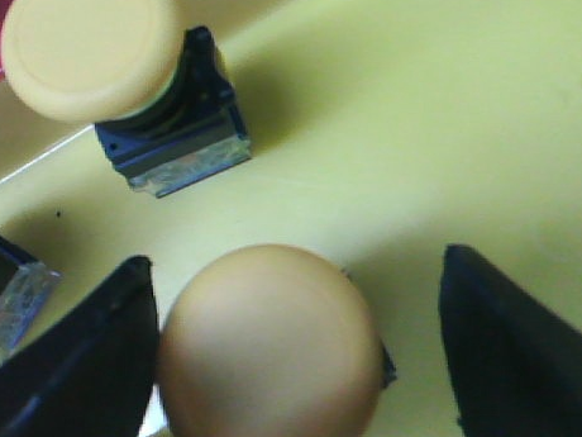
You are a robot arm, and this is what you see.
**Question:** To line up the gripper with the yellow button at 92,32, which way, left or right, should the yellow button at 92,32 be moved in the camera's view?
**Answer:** Right

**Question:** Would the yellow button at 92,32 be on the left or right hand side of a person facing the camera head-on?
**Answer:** Right

